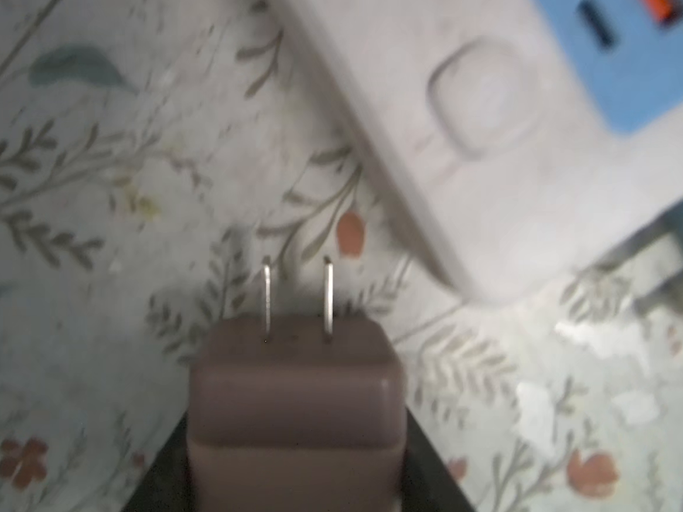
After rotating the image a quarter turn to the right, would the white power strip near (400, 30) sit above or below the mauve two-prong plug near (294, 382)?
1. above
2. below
2

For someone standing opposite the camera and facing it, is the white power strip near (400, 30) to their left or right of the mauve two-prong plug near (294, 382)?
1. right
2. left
2

